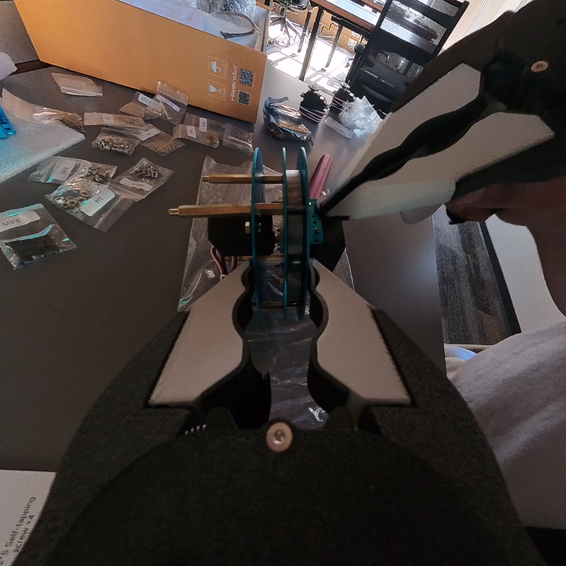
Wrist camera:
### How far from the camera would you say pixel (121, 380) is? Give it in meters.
The camera is 0.067m from pixel (121, 380).

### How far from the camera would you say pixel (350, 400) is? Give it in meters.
The camera is 0.064m from pixel (350, 400).

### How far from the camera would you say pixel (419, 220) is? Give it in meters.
The camera is 0.162m from pixel (419, 220).

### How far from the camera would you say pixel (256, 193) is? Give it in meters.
The camera is 0.130m from pixel (256, 193).

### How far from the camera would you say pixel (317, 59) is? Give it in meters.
The camera is 3.267m from pixel (317, 59).

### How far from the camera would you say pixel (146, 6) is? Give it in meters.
The camera is 0.343m from pixel (146, 6).

